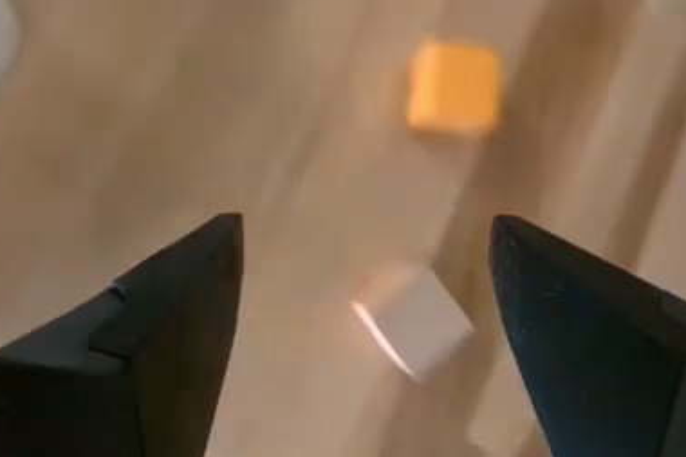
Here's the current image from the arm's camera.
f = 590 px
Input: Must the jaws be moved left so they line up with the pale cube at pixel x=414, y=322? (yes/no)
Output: no
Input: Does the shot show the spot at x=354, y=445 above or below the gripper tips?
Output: below
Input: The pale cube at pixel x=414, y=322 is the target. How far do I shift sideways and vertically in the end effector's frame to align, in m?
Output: right by 0.022 / down by 0.077
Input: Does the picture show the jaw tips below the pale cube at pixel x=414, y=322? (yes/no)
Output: no
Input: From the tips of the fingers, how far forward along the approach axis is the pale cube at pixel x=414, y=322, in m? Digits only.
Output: 0.079
